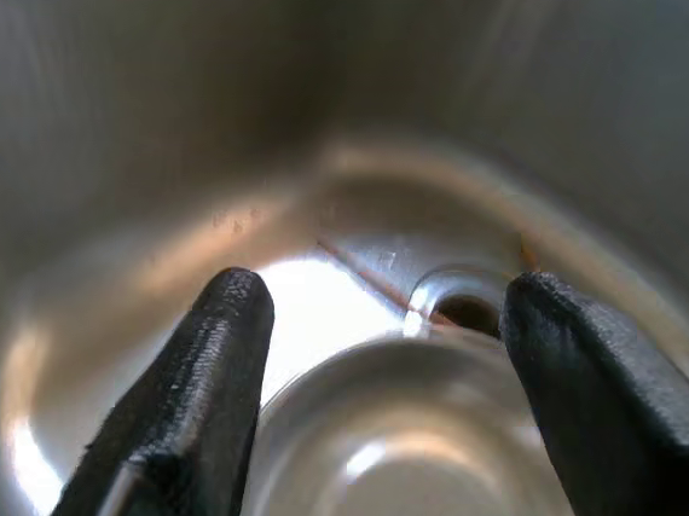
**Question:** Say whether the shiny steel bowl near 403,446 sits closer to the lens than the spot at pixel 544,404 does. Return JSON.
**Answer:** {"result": false}

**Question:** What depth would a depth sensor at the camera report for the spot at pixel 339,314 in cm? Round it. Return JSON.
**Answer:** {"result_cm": 33}

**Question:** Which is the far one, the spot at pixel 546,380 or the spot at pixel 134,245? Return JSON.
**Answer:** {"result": "spot at pixel 134,245"}

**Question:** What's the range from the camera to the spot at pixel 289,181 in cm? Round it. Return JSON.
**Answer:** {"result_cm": 36}

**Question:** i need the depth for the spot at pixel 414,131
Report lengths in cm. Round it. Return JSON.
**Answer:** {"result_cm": 38}

